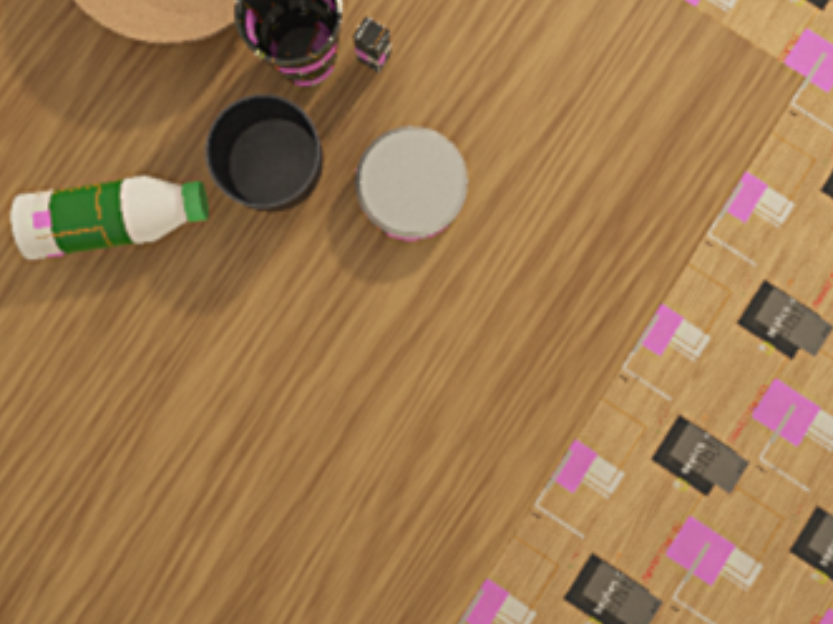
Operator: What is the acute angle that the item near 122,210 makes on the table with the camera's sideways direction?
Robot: 9°
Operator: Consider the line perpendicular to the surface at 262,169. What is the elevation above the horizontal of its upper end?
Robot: 90°
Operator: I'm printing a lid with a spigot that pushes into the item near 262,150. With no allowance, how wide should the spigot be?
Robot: 78 mm
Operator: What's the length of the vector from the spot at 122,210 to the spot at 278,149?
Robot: 128 mm
